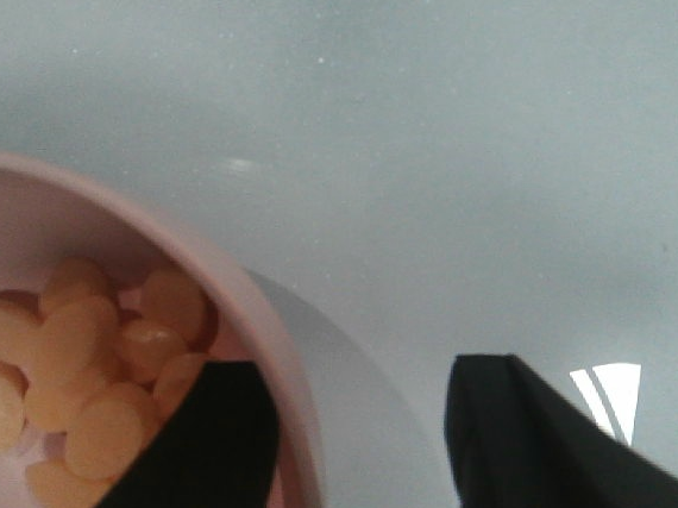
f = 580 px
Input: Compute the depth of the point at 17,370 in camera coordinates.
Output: About 172 mm.
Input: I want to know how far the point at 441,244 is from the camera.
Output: I'd estimate 154 mm.
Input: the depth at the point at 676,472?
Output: 150 mm, roughly.
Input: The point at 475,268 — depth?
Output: Depth: 154 mm.
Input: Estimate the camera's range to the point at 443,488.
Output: Its depth is about 163 mm.
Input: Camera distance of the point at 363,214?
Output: About 158 mm.
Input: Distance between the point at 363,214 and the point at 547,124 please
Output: roughly 52 mm
